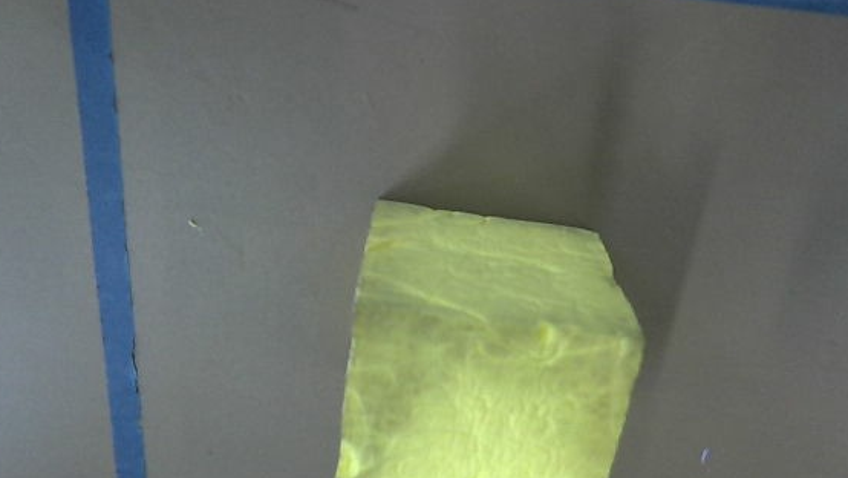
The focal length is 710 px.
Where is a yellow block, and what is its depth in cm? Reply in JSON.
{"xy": [484, 400], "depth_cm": 15.0}
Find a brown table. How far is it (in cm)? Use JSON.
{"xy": [259, 189], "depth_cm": 19.3}
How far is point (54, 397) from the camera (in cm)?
22.4
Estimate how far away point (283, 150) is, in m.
0.188
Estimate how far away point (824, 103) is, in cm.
18.0
